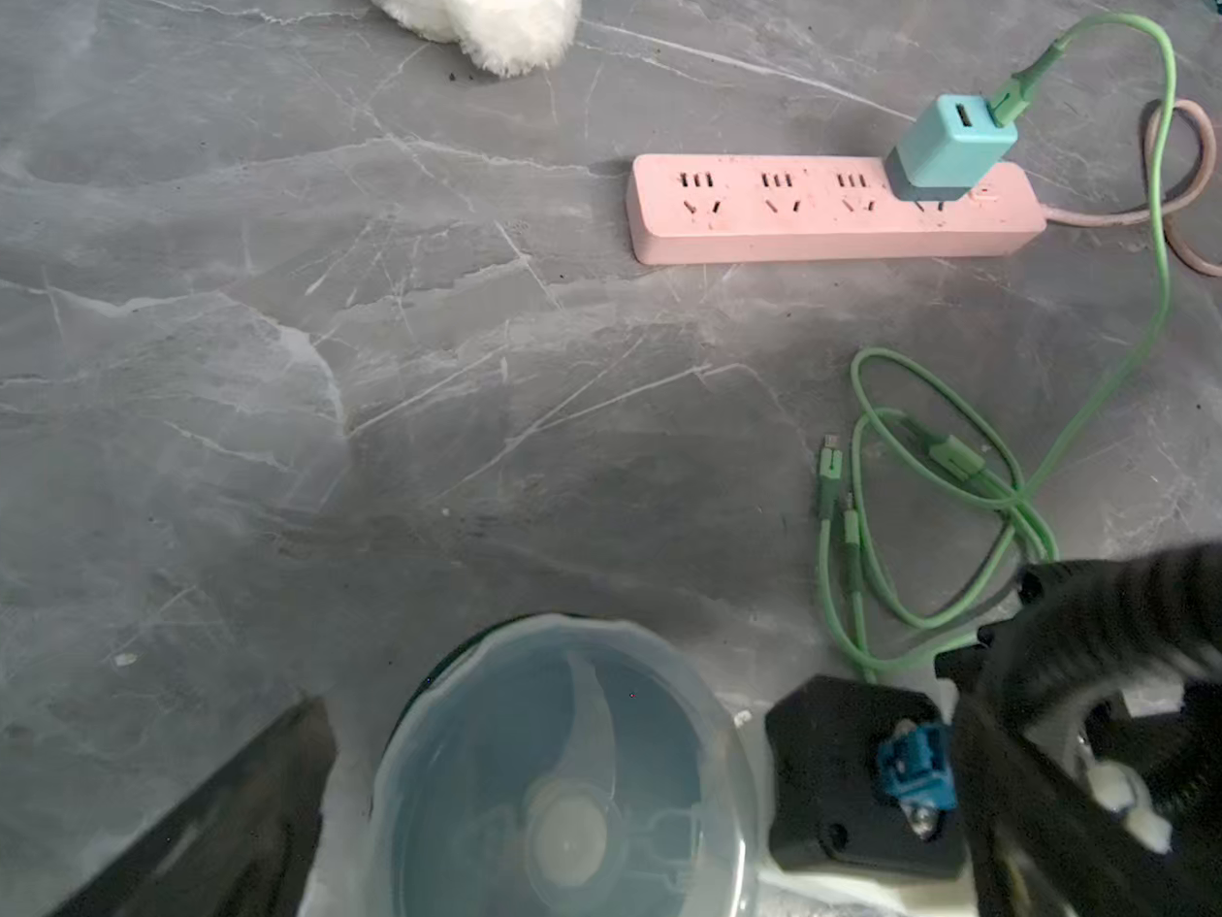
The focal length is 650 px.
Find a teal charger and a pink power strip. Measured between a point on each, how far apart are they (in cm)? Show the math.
Teal charger: pixel (951, 144), depth ≈ 30.1 cm
Pink power strip: pixel (719, 209), depth ≈ 30.8 cm
Difference across the image ≈ 11.1 cm
Depth difference = 30.8 − 30.1 = 0.7 cm
Straight-line distance = √(difference across the image² + depth difference²) = √(11.1² + 0.7²) = 11.1 cm
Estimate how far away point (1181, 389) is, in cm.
37.4
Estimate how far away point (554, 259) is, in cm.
30.8
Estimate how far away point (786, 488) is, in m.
0.292
